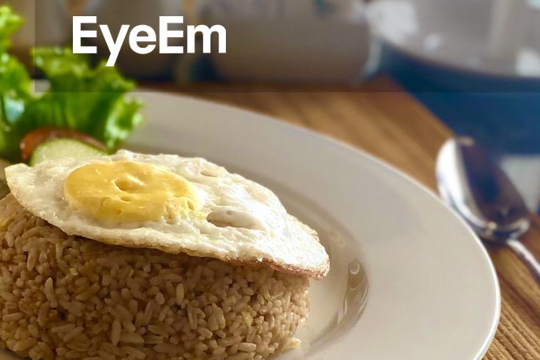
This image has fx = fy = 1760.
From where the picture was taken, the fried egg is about 61 centimetres away.
